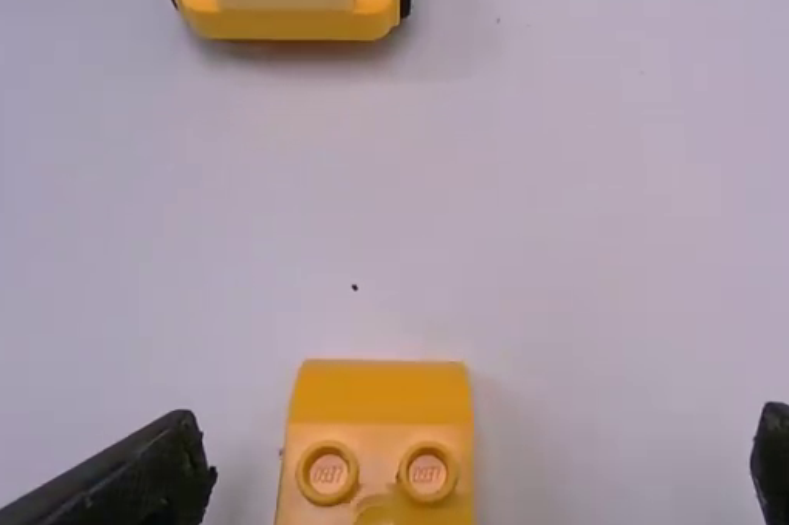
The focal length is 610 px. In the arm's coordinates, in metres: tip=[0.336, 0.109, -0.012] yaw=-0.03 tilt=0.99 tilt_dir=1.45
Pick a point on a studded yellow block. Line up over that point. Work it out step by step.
Studded yellow block: pixel (375, 487)
Where the gripper would land: (476, 448)
Error right in the picture: about -0.016 m
Error up in the picture: about -0.006 m
Picture right, in the arm's axes = (cos(yaw), sin(yaw)) = (cos(-0.03), sin(-0.03)) = (1.000, -0.030)
Picture up, in the arm's axes = (-sin(yaw), cos(yaw)) = (0.030, 1.000)
Move = error right * picture right + error up * picture up = -0.016 * (1.000, -0.030) + (-0.006) * (0.030, 1.000) = (-0.016, -0.006) m
New position = tip + move = (0.336, 0.109) + (-0.016, -0.006) = (0.320, 0.103) m
Distance to move = sqrt((-0.016)^2 + (-0.006)^2) = 0.017 m
Lined up already (within 0.02 m)? 0.017 < 0.02, so yes
